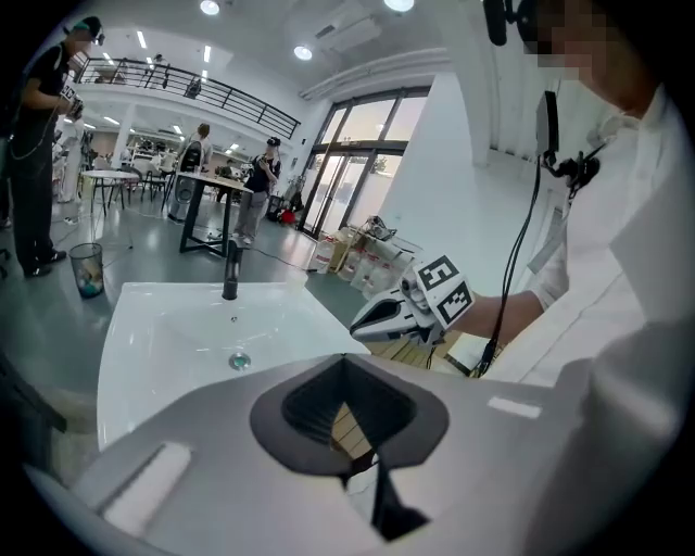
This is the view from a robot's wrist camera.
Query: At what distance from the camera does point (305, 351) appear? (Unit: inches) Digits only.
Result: 17
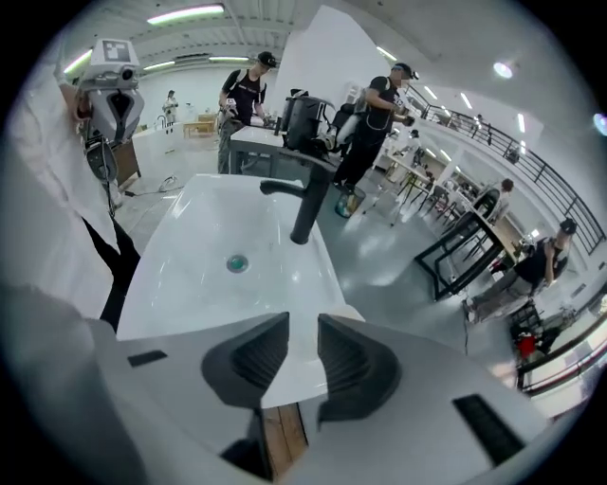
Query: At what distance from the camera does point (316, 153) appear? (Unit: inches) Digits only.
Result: 87
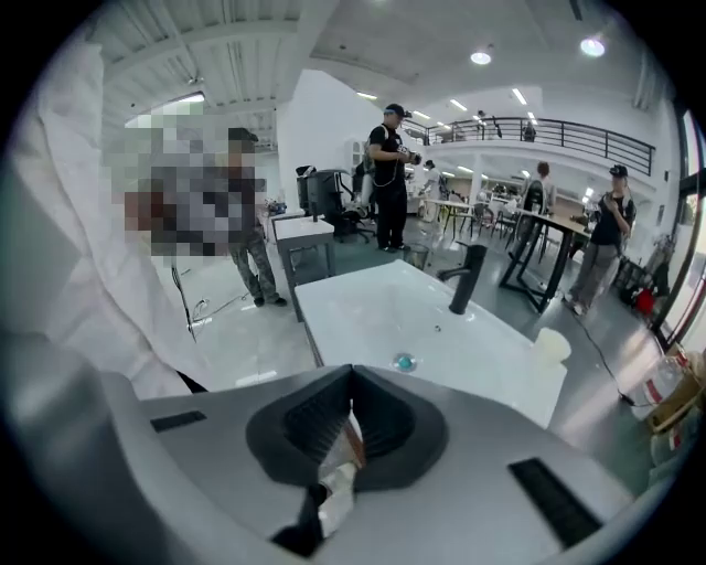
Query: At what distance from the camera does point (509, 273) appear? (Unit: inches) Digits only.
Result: 48
